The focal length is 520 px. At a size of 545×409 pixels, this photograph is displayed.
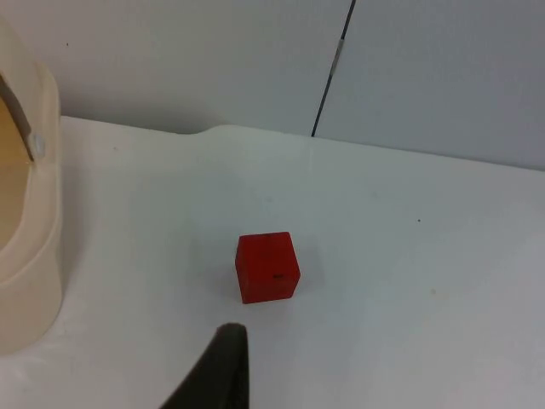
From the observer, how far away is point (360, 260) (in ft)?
1.836

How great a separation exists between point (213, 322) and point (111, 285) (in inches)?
4.07

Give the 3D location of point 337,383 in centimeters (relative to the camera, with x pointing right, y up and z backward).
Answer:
(6.0, -14.9, -47.3)

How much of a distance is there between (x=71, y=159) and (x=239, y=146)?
193 mm

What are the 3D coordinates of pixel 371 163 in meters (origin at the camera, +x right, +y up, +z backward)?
(0.126, 0.071, -0.653)

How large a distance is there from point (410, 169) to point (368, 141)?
0.063 meters

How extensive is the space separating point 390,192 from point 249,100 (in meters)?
0.202

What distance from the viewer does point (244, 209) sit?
1.896 feet

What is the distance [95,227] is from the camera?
535mm

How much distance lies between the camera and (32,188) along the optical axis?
38.3 centimetres

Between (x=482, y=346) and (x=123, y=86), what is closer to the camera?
(x=482, y=346)

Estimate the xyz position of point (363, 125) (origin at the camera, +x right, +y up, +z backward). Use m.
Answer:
(0.113, 0.116, -0.640)

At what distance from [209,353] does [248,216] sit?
475mm

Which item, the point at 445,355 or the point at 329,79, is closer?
the point at 445,355

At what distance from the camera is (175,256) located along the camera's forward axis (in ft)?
1.734

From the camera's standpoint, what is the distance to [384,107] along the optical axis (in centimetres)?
61.4

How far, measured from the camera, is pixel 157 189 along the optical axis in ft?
1.889

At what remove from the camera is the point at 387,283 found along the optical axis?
54.7 cm

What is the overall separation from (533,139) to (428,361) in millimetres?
325

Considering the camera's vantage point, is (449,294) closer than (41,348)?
No

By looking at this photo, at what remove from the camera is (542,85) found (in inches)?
22.56
